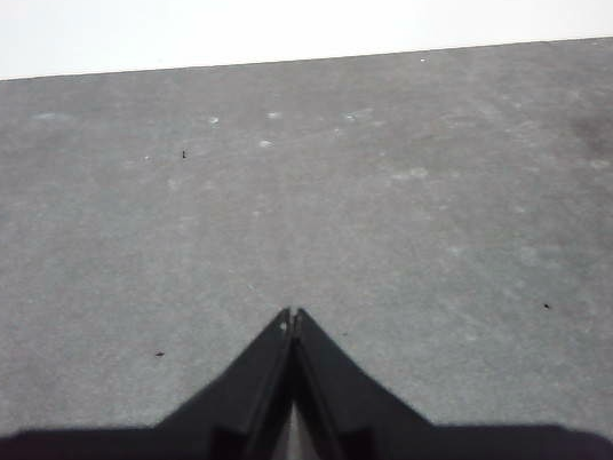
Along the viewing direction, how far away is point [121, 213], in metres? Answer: 0.39 metres
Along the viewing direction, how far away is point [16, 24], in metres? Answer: 0.62 metres
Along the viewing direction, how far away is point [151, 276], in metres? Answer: 0.32 metres
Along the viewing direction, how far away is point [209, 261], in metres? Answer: 0.34 metres
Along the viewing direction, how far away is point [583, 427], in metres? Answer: 0.24 metres
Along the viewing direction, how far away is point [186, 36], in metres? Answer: 0.66 metres
